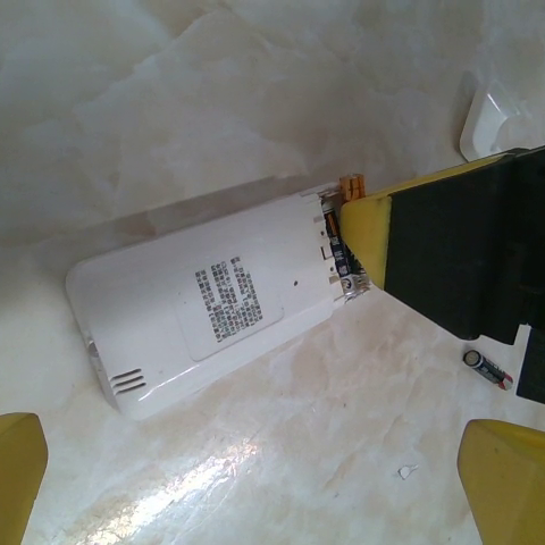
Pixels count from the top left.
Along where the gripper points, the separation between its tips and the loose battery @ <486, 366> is 14 cm.
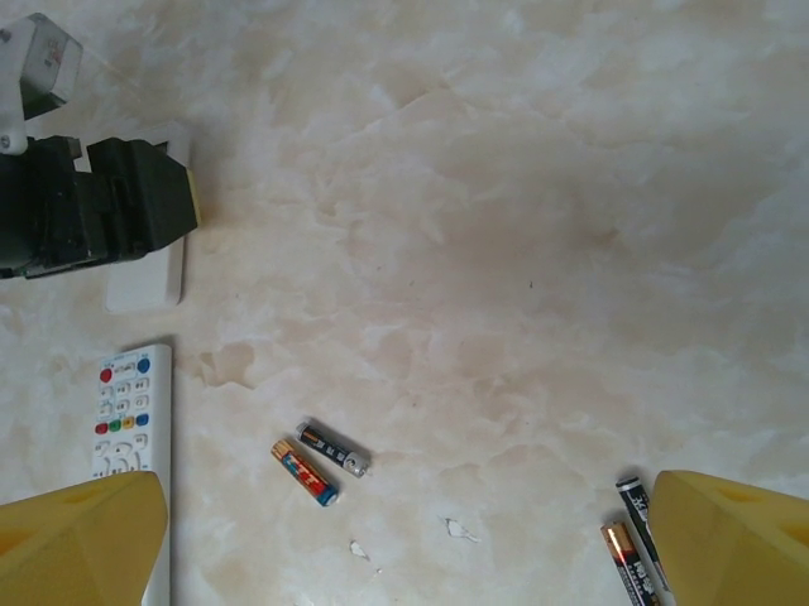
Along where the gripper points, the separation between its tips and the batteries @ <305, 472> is 12 cm.
